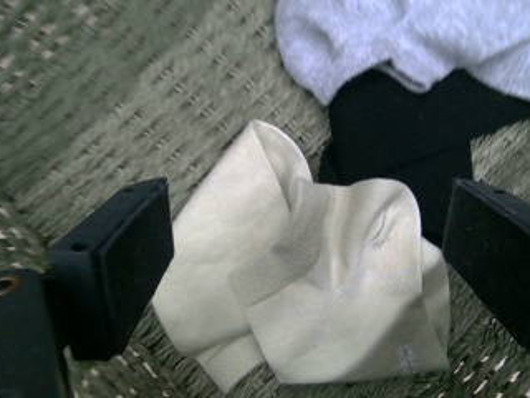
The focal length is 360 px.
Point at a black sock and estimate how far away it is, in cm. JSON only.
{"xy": [418, 135], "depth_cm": 17.0}
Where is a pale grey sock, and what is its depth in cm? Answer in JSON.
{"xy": [451, 40], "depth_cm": 16.1}
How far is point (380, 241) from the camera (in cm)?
16.0
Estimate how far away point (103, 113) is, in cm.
18.9
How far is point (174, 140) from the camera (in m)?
0.189
